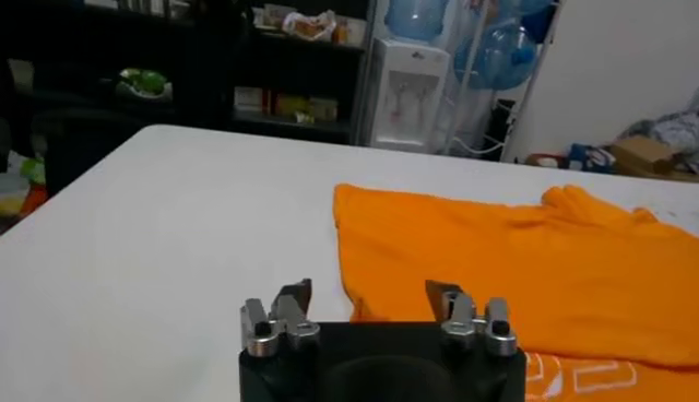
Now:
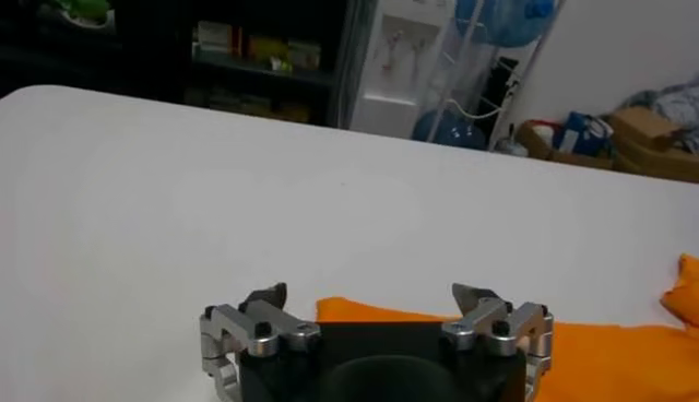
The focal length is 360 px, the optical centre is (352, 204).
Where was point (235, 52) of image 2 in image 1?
[265, 111]
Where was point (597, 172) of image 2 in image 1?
[559, 170]
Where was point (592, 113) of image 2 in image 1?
[593, 143]
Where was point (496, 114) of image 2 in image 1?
[499, 148]
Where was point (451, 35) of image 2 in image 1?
[450, 84]
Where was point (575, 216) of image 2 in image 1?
[531, 196]
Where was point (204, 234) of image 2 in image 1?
[270, 199]
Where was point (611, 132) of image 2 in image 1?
[612, 160]
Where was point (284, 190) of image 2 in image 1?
[318, 179]
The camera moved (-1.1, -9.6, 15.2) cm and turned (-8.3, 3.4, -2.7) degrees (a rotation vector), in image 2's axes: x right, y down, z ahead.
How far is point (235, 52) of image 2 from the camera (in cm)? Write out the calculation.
Same point in image 1: (265, 111)
Lens distortion: small
Corrected for the turn = (265, 111) rotated by (8.3, -3.4, 2.7) degrees = (243, 46)
Shift in x = 243 - 235 = 8 px, too small to triangulate
Depth ~ 154.8 cm
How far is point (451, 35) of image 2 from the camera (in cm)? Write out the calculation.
Same point in image 1: (450, 84)
Lens distortion: small
Corrected for the turn = (450, 84) rotated by (8.3, -3.4, 2.7) degrees = (440, 30)
Shift in x = 440 - 451 = -11 px
Pixels from centre = 440 - 352 = 88 px
Depth = (focal length * move right - pixels from centre * move ahead) / shift = (360 * (-1.1) - 88 * 15.2) / (-11) = (-396 - 1337.6) / (-11) = -1733.6 / (-11) = 157.6 cm
